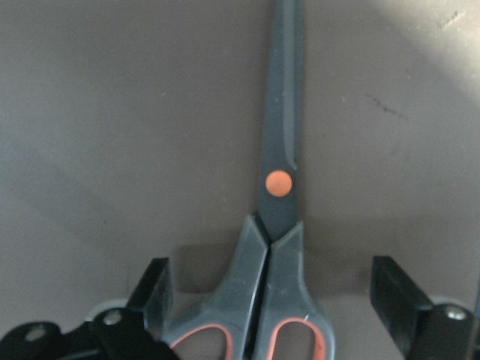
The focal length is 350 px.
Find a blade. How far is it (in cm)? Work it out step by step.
Location: (277, 210)
Opposite edges: (265, 119), (298, 120)
Span in pixels = √((298 − 265)² + (120 − 119)²) = 33 px
Real span ≈ 1.2 cm
Depth = focal length × real span ÷ span in pixels = 350 × 1.2 ÷ 33 = 12.7 cm
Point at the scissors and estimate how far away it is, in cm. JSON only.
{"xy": [260, 295], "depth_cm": 14.1}
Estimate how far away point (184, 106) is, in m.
0.135
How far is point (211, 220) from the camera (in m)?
0.143
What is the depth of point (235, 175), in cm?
13.9
